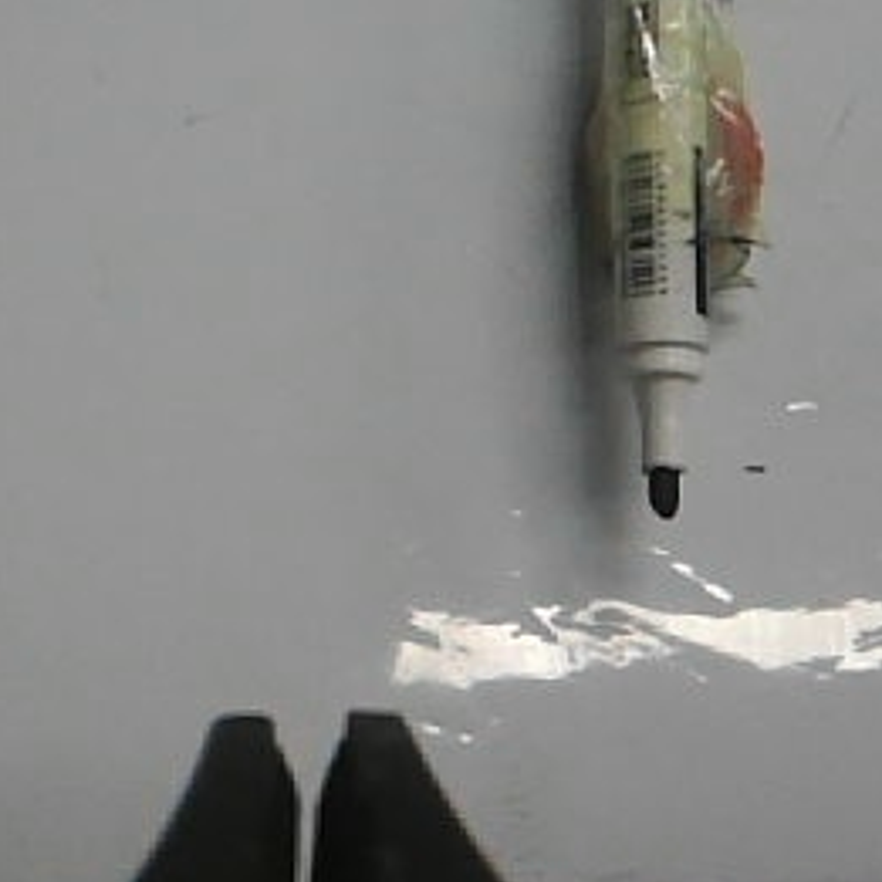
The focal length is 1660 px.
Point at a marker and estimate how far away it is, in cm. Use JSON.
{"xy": [653, 99], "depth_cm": 26.5}
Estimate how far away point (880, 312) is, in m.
0.28
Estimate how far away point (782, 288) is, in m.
0.28
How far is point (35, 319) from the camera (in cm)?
27.9
